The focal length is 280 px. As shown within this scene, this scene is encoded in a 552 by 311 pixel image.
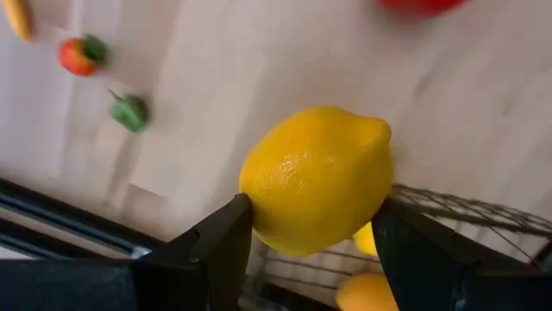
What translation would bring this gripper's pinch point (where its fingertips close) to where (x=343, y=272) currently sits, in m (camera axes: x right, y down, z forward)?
(0.072, 0.125, 0.243)

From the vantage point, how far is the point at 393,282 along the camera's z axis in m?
0.08

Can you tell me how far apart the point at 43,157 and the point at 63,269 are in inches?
14.08

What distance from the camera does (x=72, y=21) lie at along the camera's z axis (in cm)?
25.8

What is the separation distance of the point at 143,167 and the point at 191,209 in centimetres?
7.2

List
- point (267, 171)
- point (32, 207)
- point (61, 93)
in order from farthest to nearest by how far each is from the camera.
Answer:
point (32, 207), point (61, 93), point (267, 171)

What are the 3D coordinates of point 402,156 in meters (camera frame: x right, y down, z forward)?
(0.133, -0.002, 0.299)

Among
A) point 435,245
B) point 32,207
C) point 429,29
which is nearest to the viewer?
point 435,245

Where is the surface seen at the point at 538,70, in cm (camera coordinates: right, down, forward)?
(25.1, -8.5, 26.7)

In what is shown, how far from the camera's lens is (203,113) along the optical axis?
11.28 inches

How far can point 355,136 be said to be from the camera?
3.41 inches

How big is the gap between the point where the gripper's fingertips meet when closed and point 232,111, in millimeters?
197

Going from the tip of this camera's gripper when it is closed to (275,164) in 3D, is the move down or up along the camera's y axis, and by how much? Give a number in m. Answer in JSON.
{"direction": "up", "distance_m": 0.017}

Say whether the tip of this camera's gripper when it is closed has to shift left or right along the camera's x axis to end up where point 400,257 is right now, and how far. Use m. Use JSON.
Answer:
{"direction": "right", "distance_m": 0.022}

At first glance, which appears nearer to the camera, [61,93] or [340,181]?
[340,181]

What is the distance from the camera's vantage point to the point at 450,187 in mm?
311

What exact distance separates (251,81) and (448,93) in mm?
196

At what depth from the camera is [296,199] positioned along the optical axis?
0.09 metres

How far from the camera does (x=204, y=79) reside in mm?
275

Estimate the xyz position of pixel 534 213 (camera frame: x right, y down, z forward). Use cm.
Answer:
(29.8, 6.4, 32.2)

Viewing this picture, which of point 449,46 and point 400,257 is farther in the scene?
point 449,46

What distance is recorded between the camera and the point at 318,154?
0.09m

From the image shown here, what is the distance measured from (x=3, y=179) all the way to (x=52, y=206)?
2.53 inches

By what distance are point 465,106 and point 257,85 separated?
21.1 centimetres

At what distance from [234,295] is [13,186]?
0.37 metres

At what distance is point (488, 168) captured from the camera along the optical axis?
302 millimetres
